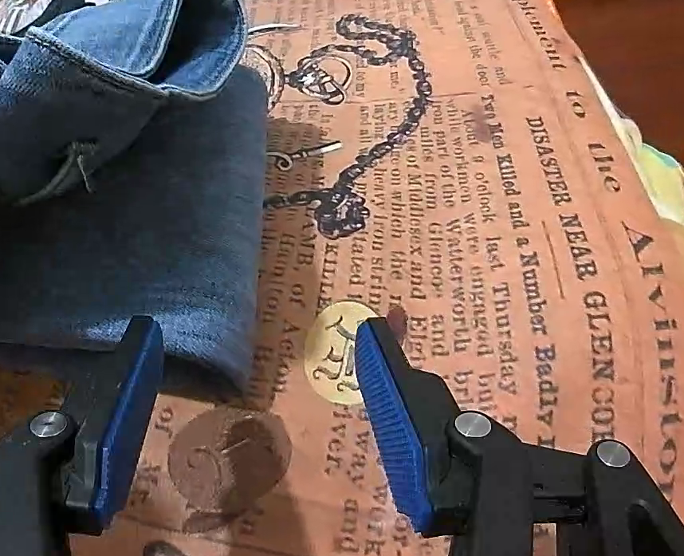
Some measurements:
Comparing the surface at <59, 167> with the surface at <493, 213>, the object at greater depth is the surface at <493, 213>.
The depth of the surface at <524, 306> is 19 cm.
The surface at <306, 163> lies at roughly 25 cm from the camera.
